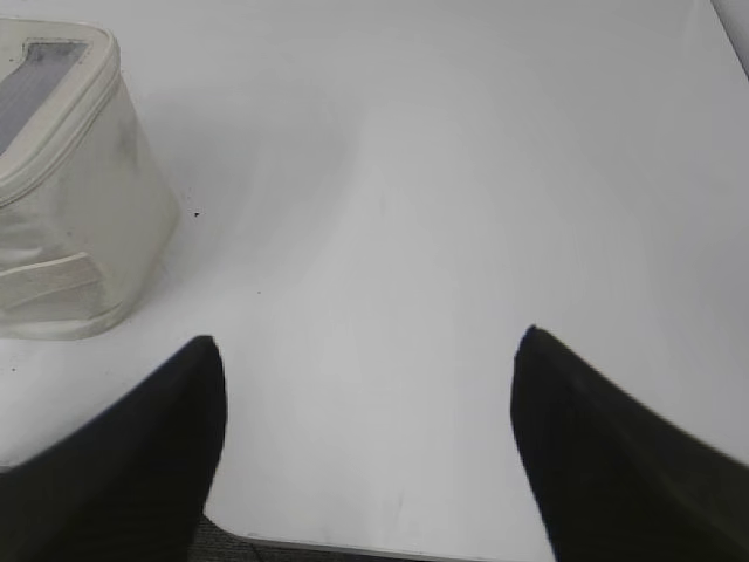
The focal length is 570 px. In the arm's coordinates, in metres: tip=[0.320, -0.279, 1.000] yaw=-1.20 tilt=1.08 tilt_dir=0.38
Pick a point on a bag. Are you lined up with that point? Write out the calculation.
Bag: at (70, 199)
Spot straight below the gripper: below the image
Error right in the image ~ -0.154 m
Error up in the image ~ 0.154 m
Image right, in the arm's axes = (cos(yaw), sin(yaw)) = (cos(-1.20), sin(-1.20)) = (0.362, -0.932)
Image up, in the arm's axes = (-sin(yaw), cos(yaw)) = (0.932, 0.362)
Move = error right * image right + error up * image up = -0.154 * (0.362, -0.932) + 0.154 * (0.932, 0.362) = (0.088, 0.199) m
Target = tip + move = (0.320, -0.279) + (0.088, 0.199) = (0.408, -0.080) m
Length of the move = sqrt(0.088**2 + 0.199**2) = 0.218 m
Lined up (within 0.02 m)? 0.218 >= 0.02, so no
